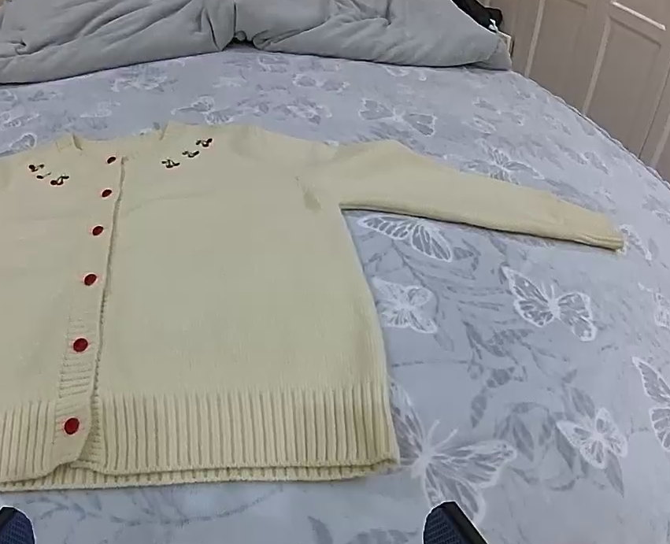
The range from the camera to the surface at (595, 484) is 13.3 inches.
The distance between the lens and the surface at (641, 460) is 14.3 inches.
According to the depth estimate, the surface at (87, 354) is 13.5 inches from the camera.
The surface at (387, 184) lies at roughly 23.8 inches from the camera.
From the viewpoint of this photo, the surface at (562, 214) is 26.0 inches away.
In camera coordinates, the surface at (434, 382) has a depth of 15.5 inches.
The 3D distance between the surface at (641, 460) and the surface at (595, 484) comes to 2.8 inches.
